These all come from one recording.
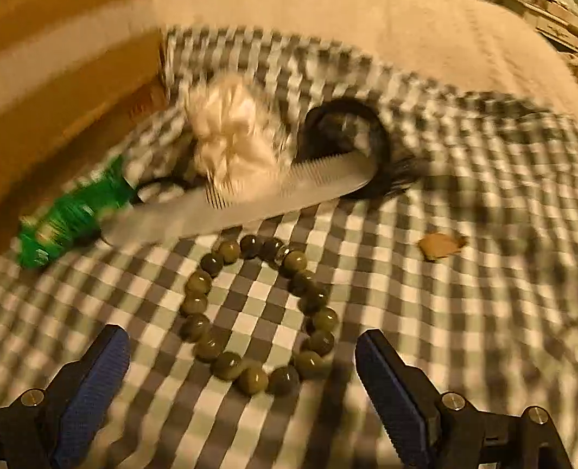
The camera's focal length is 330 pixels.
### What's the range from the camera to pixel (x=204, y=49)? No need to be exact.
286mm.

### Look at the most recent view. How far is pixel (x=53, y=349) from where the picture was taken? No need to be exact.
Around 129mm.

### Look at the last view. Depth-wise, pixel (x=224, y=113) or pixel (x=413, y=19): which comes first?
It looks like pixel (x=224, y=113) is nearer.

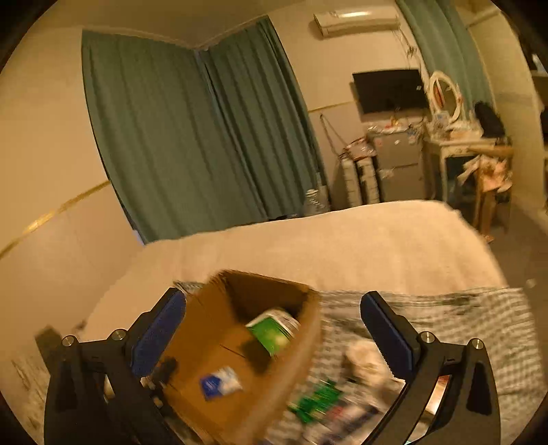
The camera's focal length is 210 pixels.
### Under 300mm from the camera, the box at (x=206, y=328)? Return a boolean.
false

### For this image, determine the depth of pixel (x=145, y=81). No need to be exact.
The depth is 1150mm.

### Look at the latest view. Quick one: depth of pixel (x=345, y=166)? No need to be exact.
Estimated at 1692mm.

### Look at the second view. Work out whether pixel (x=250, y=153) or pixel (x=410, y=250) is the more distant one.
Pixel (x=250, y=153) is deeper.

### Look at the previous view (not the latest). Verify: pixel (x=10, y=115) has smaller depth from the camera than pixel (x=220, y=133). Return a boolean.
true

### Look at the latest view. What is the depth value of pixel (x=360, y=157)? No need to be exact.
Pixel (x=360, y=157) sits about 1637mm away.

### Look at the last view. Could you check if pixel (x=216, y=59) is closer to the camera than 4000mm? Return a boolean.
true

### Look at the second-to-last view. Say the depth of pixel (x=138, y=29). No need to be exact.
I'd estimate 195mm.

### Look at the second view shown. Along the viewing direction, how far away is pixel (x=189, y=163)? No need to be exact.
Close to 1661mm.

